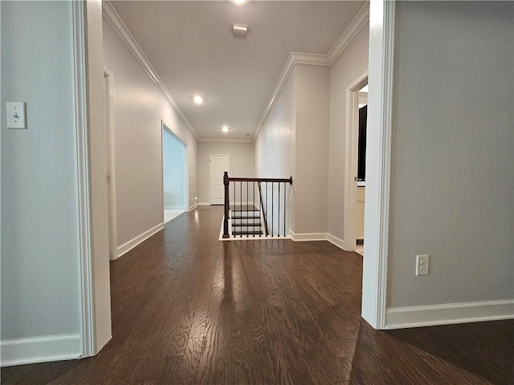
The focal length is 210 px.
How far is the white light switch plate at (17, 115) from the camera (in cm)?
90.4
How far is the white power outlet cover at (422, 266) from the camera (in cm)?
119.7
